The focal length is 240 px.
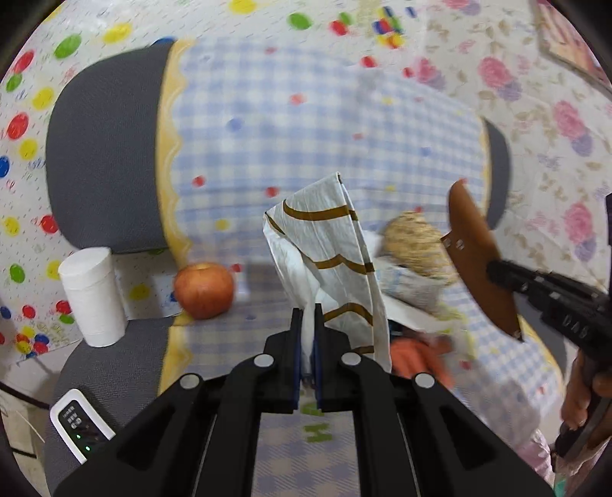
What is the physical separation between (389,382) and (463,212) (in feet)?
0.529

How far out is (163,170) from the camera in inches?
8.28

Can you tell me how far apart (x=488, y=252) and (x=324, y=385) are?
170mm

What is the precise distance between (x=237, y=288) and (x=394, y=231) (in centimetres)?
24.0

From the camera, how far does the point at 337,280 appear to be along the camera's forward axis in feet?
0.358

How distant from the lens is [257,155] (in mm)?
238

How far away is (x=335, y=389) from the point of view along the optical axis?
67mm

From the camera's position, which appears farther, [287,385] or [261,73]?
[261,73]

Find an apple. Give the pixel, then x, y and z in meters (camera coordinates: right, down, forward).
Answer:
(204, 290), at (-0.117, 0.038, 0.256)

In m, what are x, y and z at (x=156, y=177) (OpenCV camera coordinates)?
(-0.162, -0.088, 0.210)

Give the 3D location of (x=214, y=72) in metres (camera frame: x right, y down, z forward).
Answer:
(-0.103, -0.211, 0.192)

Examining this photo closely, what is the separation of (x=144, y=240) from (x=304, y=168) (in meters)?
0.212

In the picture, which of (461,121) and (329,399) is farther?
(461,121)

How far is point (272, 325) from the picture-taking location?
0.274 m

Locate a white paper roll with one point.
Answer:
(93,296)

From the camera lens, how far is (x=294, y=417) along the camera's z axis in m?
0.177

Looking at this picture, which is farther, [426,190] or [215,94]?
[426,190]

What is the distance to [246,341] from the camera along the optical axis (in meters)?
0.250

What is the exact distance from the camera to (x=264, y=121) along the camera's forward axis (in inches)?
8.93
